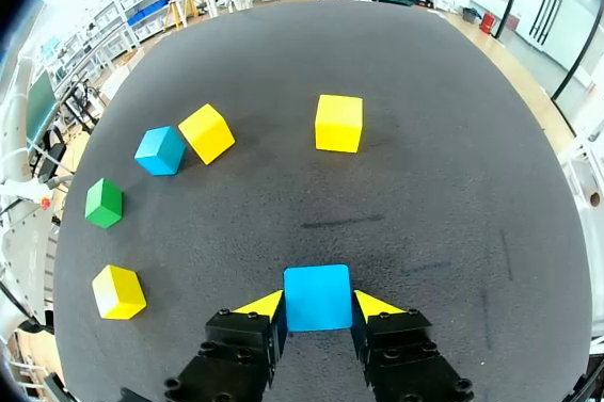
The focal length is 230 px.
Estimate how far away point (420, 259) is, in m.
0.132
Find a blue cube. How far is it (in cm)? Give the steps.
Position in the image: (316, 289)
Edges: (284, 300), (351, 296)
Span in the image = sqrt((351 - 284)**2 + (300 - 296)**2) = 67 px
Actual span ~ 3.0 cm
Depth = focal length * actual span / span in the image = 230 * 3.0 / 67 = 10.3 cm
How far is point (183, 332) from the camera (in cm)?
11.2
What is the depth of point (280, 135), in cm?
16.8
